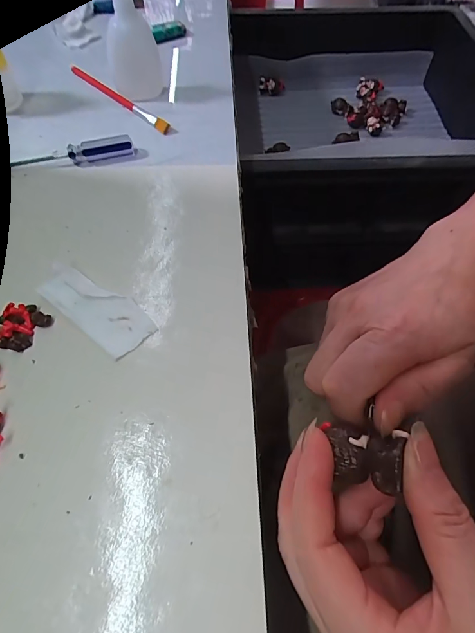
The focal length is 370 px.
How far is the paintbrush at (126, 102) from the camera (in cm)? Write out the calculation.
Opposite edges: (71, 66), (169, 131)
True size across the line of sight ≈ 11.1 cm
Size in the image = √((169 − 71)² + (131 − 66)²) = 118 px
Distance from the camera = focal length × true size / size in the image = 370 × 11.1 / 118 = 34.8 cm
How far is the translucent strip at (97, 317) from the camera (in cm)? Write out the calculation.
Opposite edges: (53, 266), (141, 343)
True size across the line of sight ≈ 7.2 cm
Size in the image = √((141 − 53)² + (343 − 266)²) = 117 px
Distance from the camera = focal length × true size / size in the image = 370 × 7.2 / 117 = 22.8 cm
